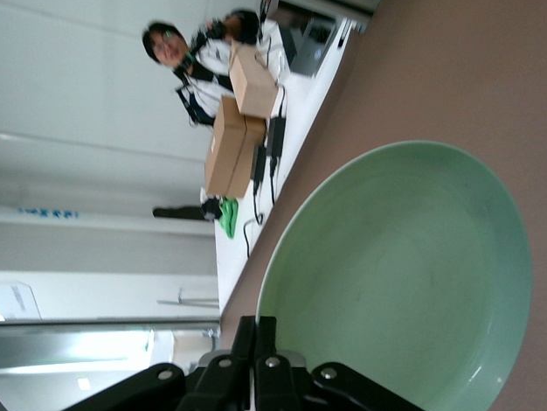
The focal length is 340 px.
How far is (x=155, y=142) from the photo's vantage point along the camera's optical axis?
269.7 cm

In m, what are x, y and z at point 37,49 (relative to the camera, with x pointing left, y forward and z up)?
(1.472, 2.122, 0.972)

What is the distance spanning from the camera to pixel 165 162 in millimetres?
2838

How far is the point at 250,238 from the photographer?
3.481 feet

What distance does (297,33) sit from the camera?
69.8 cm

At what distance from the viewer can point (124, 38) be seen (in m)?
2.141

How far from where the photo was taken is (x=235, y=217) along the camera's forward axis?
4.190 ft

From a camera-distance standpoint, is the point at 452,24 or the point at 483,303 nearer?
the point at 483,303

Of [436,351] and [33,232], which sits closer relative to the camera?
[436,351]

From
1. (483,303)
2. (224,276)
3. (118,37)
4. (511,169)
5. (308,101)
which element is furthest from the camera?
(118,37)

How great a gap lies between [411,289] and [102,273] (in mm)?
3013

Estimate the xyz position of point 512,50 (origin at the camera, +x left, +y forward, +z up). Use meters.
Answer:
(-0.218, 0.304, 0.141)

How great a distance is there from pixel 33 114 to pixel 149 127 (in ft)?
2.553

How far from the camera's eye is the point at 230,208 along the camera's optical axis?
128.8cm

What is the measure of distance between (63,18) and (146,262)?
185.6cm

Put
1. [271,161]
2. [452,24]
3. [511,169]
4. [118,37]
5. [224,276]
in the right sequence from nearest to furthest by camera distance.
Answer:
[511,169] < [452,24] < [271,161] < [224,276] < [118,37]

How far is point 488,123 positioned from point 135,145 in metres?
2.728

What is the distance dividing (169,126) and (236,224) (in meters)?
1.661

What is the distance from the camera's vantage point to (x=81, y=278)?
9.006ft

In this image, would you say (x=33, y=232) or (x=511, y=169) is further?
(x=33, y=232)

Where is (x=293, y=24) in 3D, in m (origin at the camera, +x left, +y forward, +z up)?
(-0.039, 0.673, 0.359)

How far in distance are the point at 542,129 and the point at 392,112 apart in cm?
20.4

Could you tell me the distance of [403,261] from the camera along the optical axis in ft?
0.607
